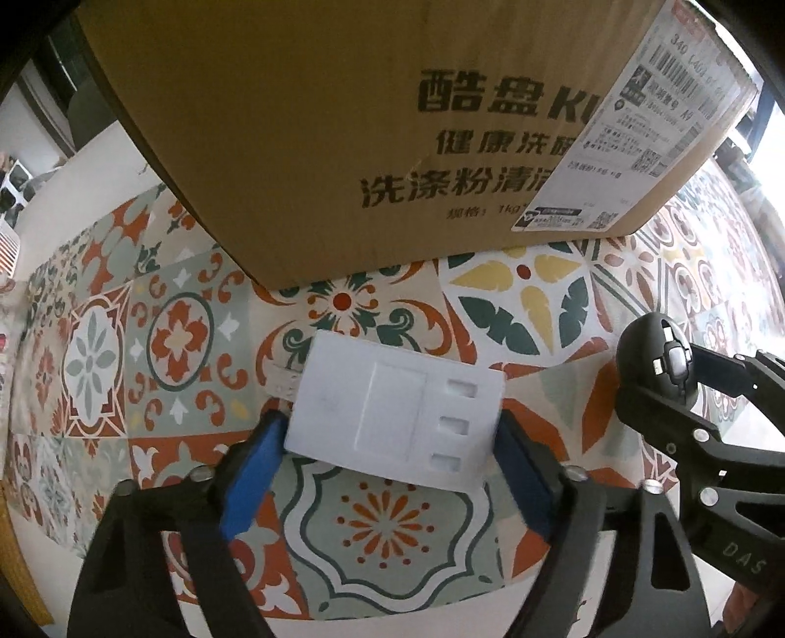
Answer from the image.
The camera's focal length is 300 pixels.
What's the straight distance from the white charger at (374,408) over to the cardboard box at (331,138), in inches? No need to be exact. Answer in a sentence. In the real scene, the white charger at (374,408) and the cardboard box at (331,138) are separated by 3 inches, point to point.
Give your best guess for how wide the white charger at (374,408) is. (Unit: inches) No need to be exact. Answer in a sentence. The white charger at (374,408) is roughly 2 inches across.
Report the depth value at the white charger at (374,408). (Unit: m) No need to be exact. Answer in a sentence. In this image, the depth of the white charger at (374,408) is roughly 0.11 metres.
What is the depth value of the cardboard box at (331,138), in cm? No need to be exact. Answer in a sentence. Relative to the camera, the cardboard box at (331,138) sits at a depth of 6 centimetres.
